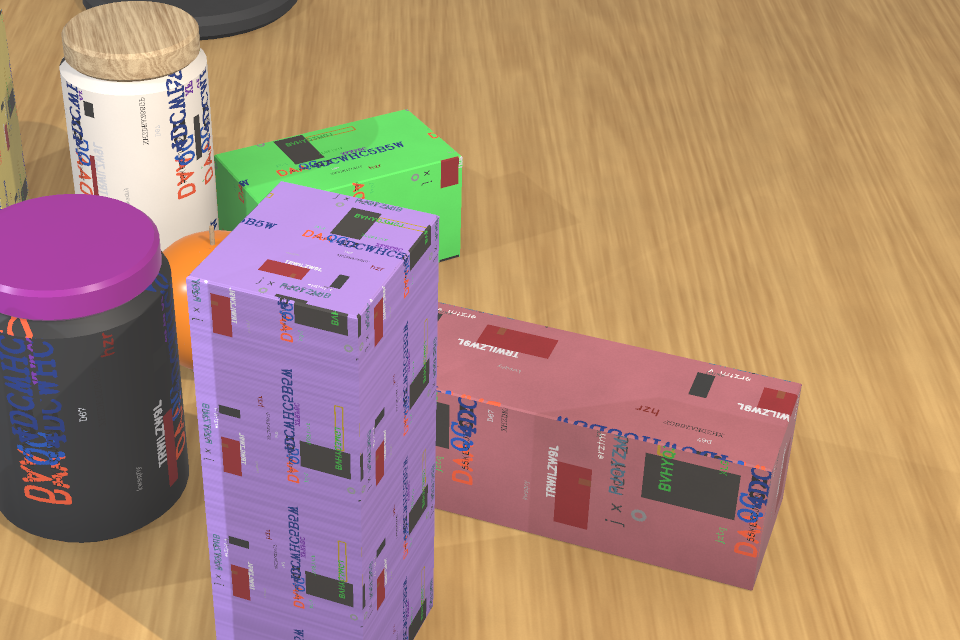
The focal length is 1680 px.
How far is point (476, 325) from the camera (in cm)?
78.7
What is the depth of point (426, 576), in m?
0.710
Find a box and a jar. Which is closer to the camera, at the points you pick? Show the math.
Box: at (610, 444), depth ≈ 72.7 cm
Jar: at (141, 113), depth ≈ 83.8 cm
Comparison: 72.7 < 83.8
Answer: box
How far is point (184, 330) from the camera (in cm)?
82.7
